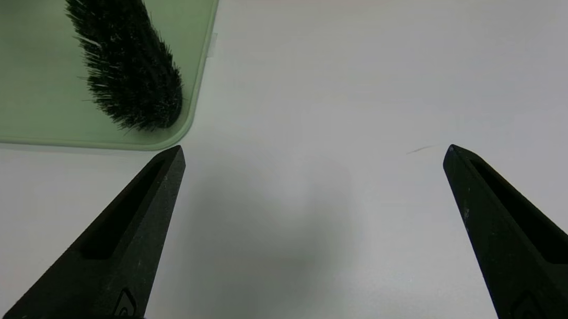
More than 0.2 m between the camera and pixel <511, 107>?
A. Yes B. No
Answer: A. Yes
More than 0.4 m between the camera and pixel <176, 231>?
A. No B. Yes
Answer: A. No
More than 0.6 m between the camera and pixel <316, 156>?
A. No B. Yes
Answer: A. No
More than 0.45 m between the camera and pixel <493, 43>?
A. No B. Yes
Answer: A. No
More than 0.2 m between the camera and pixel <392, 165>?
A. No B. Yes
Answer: B. Yes
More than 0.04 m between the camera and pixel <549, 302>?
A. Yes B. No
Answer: A. Yes
